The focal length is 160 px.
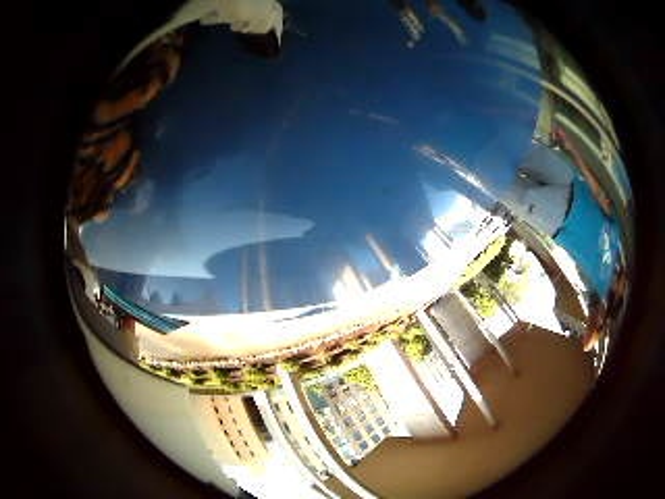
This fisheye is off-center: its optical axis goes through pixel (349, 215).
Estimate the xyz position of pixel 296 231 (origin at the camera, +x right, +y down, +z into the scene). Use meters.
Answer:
(-0.040, 0.001, 0.123)

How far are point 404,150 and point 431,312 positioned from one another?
9246 millimetres

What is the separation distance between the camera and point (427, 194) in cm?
16.9

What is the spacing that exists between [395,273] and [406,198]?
19.1 centimetres

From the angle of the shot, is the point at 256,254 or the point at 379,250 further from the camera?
the point at 379,250

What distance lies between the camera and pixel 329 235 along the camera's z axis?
14.4cm

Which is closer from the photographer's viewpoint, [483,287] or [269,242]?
[269,242]

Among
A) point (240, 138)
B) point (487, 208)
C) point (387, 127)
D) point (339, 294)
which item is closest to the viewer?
point (240, 138)

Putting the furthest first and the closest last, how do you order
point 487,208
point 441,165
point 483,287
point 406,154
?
point 483,287
point 487,208
point 441,165
point 406,154

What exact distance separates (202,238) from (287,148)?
3.41 inches

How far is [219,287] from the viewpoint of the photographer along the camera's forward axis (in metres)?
0.12

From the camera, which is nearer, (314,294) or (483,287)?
(314,294)

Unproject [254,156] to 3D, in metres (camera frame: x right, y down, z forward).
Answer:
(-0.050, -0.041, 0.074)

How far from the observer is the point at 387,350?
557.4cm

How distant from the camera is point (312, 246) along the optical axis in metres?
0.14

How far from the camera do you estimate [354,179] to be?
0.11m

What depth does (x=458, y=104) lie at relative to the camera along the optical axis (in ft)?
0.32

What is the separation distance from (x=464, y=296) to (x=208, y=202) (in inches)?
359.93

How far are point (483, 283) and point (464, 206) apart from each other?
876.1cm

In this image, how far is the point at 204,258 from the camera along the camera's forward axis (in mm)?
98

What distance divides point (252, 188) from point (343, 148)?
62 millimetres

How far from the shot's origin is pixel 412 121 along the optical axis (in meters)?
0.10

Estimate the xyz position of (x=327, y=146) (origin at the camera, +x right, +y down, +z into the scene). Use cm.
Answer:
(-1.1, -5.2, 8.9)
